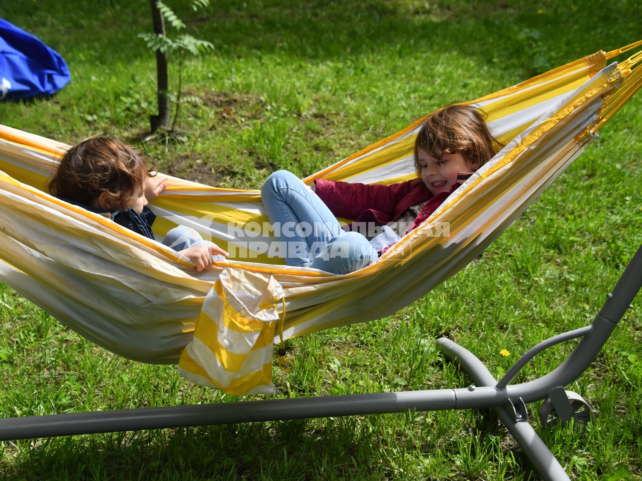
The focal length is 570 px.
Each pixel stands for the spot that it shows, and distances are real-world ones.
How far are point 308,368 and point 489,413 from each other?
0.65 m

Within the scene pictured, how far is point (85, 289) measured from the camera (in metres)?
1.50

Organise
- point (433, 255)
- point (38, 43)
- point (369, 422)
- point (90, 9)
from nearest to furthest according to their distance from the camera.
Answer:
1. point (433, 255)
2. point (369, 422)
3. point (38, 43)
4. point (90, 9)

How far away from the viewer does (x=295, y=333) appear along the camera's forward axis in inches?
62.7

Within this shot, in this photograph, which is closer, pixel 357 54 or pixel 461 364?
pixel 461 364

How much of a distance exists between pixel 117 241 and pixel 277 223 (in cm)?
76

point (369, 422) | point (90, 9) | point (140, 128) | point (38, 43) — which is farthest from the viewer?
point (90, 9)

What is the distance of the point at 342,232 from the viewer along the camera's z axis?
6.56 ft

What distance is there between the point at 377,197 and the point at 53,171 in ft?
3.95

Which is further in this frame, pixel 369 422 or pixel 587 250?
pixel 587 250

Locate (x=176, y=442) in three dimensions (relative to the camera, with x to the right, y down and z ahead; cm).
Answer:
(-46, 65, 181)

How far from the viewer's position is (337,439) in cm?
184

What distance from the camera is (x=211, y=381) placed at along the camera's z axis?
58.8 inches

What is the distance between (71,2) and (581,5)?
5853 millimetres

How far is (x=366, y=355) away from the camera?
2.25 m

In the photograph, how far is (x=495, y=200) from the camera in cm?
169

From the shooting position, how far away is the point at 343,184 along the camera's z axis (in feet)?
7.56

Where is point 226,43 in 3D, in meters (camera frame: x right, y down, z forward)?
(-0.87, -1.81, 5.24)

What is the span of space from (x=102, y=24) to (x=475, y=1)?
13.8ft

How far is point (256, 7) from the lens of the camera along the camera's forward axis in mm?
6545

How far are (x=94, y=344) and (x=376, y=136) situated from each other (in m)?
2.25

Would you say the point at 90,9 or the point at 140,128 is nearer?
the point at 140,128

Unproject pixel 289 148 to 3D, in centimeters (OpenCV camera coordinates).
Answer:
(-20, -57, 354)
